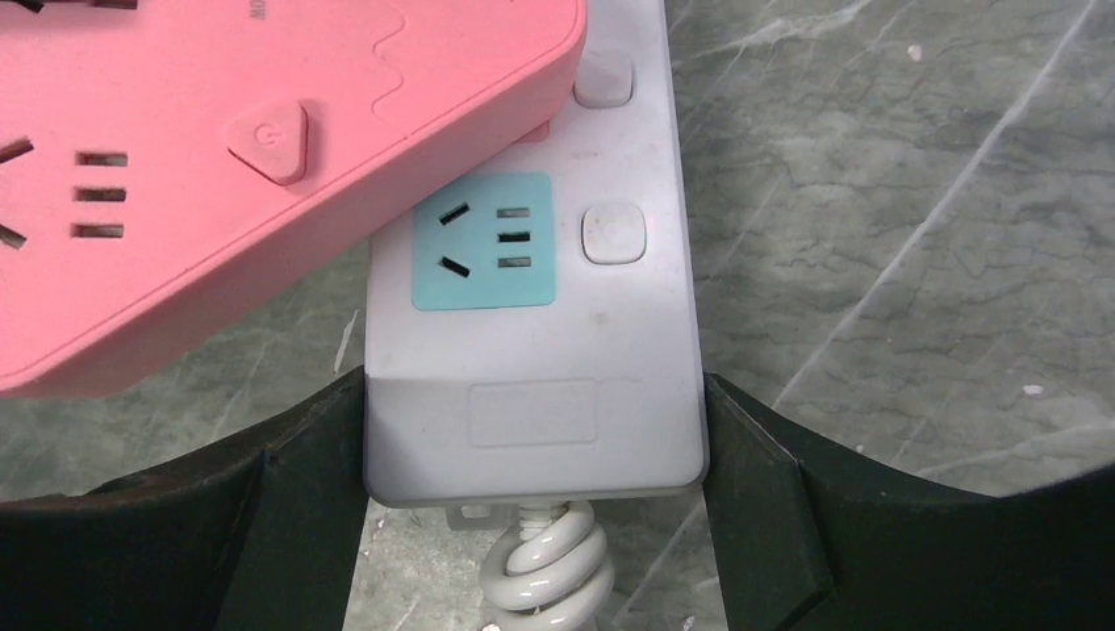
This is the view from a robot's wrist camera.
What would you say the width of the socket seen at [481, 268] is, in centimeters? 3.1 cm
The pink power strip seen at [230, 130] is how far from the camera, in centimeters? 9.9 cm
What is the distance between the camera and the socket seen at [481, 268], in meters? 0.125 m
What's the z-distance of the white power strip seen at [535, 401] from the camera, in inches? 4.9 in
